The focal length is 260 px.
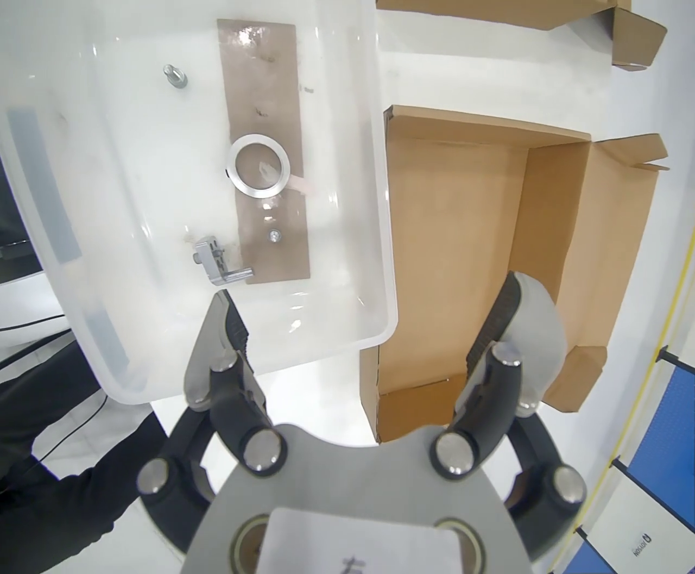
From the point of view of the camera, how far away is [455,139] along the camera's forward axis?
0.25m

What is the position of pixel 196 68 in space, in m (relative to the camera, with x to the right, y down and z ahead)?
(-0.124, -0.157, 0.183)

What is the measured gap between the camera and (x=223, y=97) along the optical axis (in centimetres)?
19.5

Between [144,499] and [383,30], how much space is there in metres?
0.32

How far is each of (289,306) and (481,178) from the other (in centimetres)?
24.8

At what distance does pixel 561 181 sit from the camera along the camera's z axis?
26.9cm

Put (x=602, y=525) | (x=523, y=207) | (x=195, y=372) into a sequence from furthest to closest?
1. (x=602, y=525)
2. (x=523, y=207)
3. (x=195, y=372)

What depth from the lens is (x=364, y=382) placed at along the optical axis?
0.30 meters

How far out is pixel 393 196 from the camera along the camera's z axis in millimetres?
258

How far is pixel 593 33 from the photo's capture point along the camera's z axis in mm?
271

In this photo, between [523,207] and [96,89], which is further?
[523,207]

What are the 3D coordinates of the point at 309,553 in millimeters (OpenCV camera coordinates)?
(-9, 49, 42)

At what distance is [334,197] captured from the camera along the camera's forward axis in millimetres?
249

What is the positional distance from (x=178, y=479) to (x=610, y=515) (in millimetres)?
4683

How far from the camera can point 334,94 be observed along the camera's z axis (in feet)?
0.72

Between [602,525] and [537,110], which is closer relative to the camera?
[537,110]

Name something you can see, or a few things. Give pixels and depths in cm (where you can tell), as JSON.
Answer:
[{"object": "small metal bracket", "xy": [214, 262], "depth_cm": 21.1}, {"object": "metal ring", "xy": [257, 173]}, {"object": "brown strip", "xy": [262, 104], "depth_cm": 20.5}, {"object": "bolt", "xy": [174, 75], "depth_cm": 17.0}, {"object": "tiny screw", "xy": [274, 236], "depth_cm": 24.1}, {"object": "clear plastic bin", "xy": [380, 162]}]

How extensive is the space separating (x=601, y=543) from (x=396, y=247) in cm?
479.1
